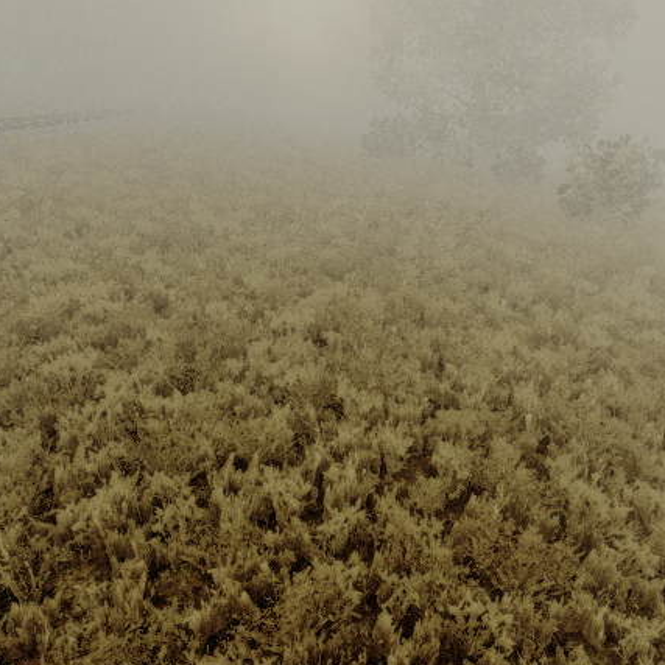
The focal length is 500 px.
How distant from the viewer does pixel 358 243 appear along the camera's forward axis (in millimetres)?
11712

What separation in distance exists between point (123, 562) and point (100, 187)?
1437 centimetres

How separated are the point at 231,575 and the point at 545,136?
30.2m

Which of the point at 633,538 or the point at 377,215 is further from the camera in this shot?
the point at 377,215

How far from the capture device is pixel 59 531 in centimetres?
418

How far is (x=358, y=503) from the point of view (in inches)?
172

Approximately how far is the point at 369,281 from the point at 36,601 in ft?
24.4

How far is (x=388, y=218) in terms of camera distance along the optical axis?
45.5 feet

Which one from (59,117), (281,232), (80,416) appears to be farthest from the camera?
(59,117)

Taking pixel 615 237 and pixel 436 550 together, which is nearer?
pixel 436 550

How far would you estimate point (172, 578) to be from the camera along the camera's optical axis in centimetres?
403

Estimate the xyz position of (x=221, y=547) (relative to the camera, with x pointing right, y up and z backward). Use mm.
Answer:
(-913, -1794, -4357)

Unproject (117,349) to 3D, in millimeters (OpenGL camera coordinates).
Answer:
(-2873, -213, -6954)

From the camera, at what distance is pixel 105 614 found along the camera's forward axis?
3.77m

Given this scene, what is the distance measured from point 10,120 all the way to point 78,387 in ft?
91.3

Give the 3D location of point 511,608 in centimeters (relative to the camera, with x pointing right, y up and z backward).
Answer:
(132, -201, -367)

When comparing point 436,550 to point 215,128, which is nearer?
point 436,550

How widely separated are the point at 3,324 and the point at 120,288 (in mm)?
1958

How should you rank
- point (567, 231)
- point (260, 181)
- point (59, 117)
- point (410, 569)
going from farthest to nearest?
point (59, 117), point (260, 181), point (567, 231), point (410, 569)

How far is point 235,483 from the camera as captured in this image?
15.4ft

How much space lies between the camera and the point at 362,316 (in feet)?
25.6
